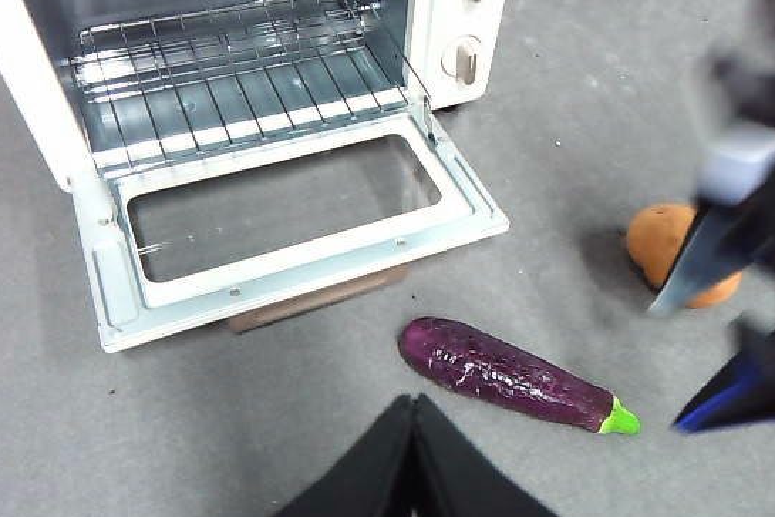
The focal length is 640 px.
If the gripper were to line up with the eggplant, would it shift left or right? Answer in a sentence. Relative to the gripper, the eggplant is on the right.
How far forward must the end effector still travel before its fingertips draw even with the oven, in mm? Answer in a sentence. The forward distance from the fingertips along the approach axis to the oven is 431 mm.
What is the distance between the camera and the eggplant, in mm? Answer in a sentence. The estimated depth of the eggplant from the camera is 435 mm.
